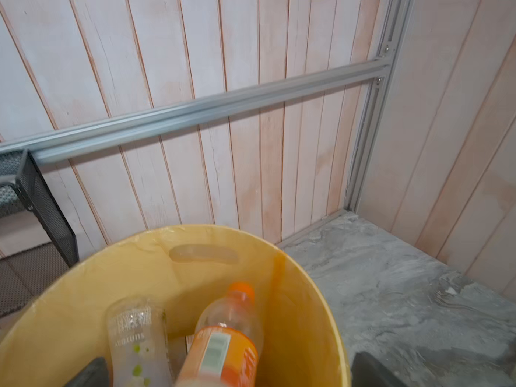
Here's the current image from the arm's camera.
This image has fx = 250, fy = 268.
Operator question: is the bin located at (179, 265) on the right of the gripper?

no

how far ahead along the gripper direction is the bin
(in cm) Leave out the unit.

20.1

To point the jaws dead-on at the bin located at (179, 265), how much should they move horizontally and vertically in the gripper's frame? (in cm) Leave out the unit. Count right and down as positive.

-6.1, 9.4

